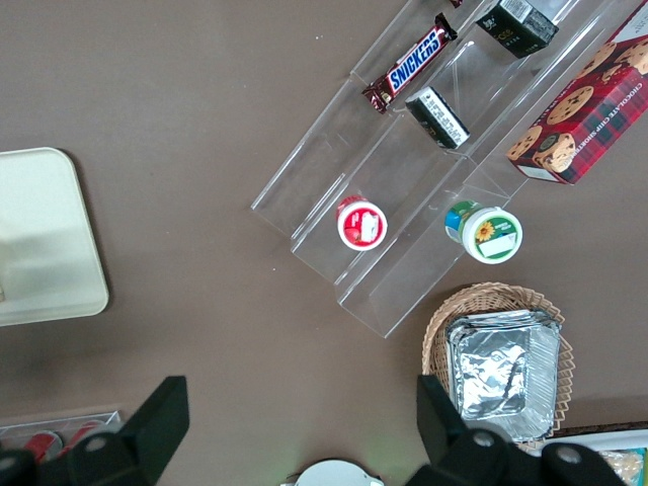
What depth would a depth sensor at the camera report for the surface at x=305, y=392? (in centimetres)
=> ~67.7 cm
Checking: how far is the surface at x=404, y=263 from the surface at x=288, y=104? (in centimetres)
=> ~28.7 cm
In the actual world, the surface at x=251, y=109 is how far from the surface at x=305, y=392? (in centimetres)
=> ~45.9 cm
I need the actual distance from the surface at x=166, y=69 to the surface at x=455, y=59, not the on-screen one. (in centimetres)
=> ~39.1 cm
Range to the surface at x=288, y=104? (in centimetres)
=> ~56.4 cm
Say the depth of the surface at x=166, y=69. (in centimetres)
=> ~54.6 cm
What's the distance from my viewpoint to the surface at x=251, y=109? (in centimetres)
=> ~56.3 cm
please estimate depth for the surface at x=180, y=174
(in centimetres)
=> ~58.1 cm
